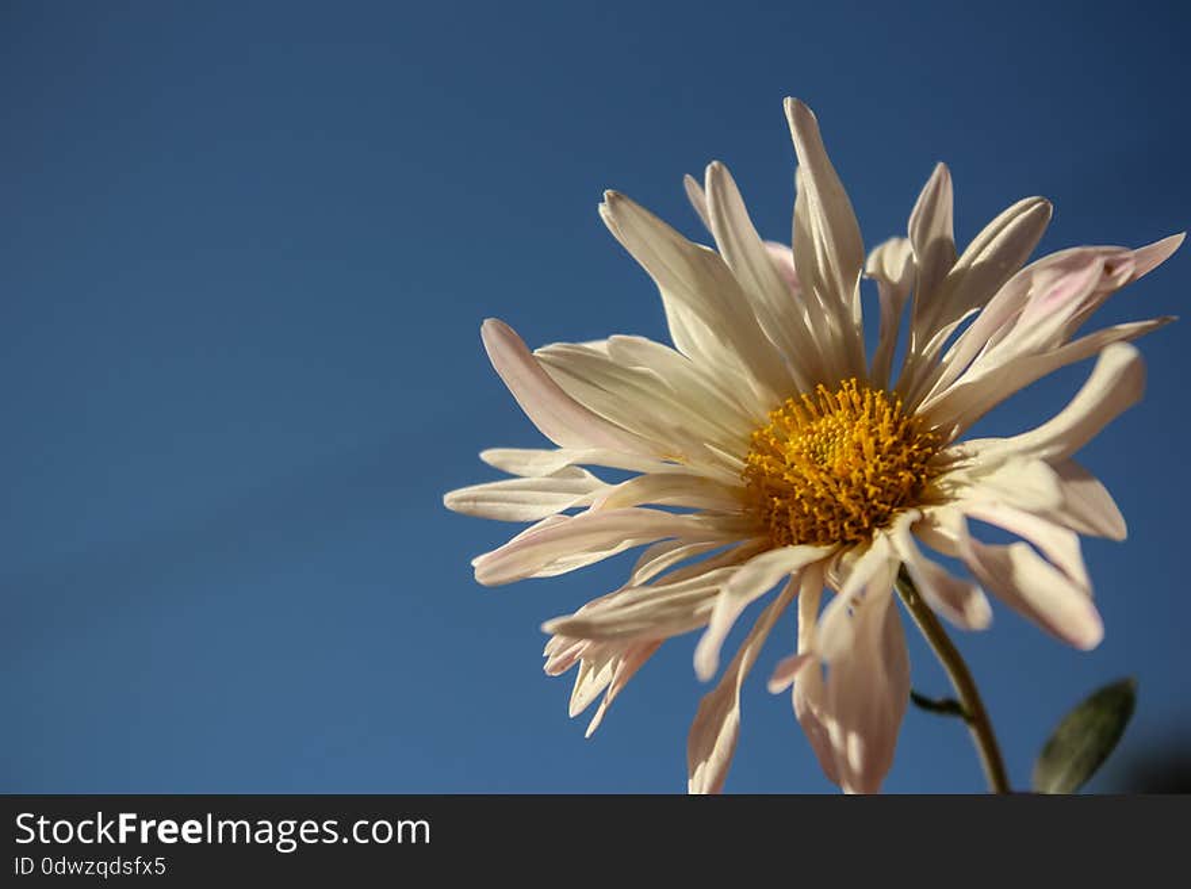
> real length of the pink-tinged petal @ (826,251)?
~1.1 inches
> Does the white flower surpass 2 inches in width?
yes
> I'd like the distance from the camera to the green stem.
~6.0 inches
> Let's figure out how wide the yellow pollen disc is.
~0.7 inches
